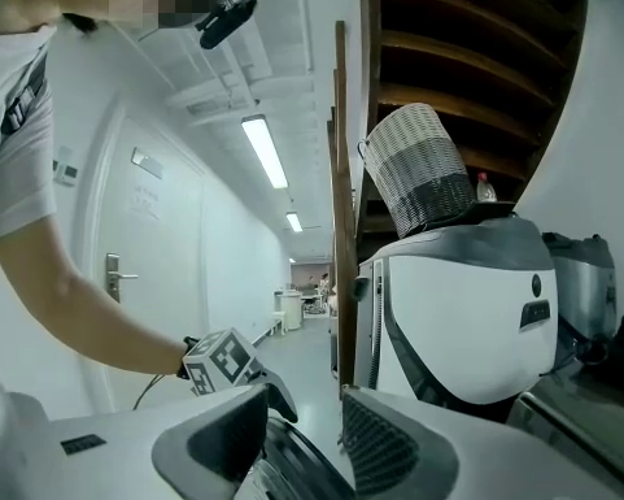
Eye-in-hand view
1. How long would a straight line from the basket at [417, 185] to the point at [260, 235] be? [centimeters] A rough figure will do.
287 cm
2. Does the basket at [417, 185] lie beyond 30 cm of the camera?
Yes
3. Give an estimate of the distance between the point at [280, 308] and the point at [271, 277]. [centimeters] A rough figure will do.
67 cm
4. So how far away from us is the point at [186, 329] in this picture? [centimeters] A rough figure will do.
126 cm
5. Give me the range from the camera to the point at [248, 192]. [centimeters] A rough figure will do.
284 cm
